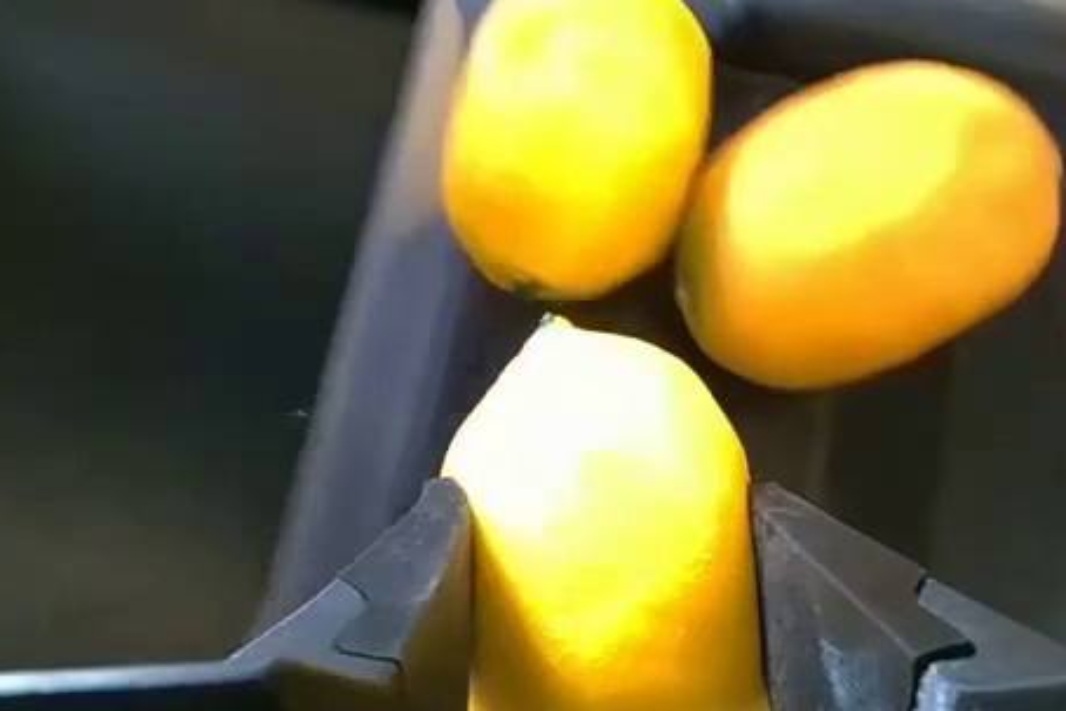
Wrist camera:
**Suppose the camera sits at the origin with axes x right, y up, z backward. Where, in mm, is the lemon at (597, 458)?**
(5, -9, -97)

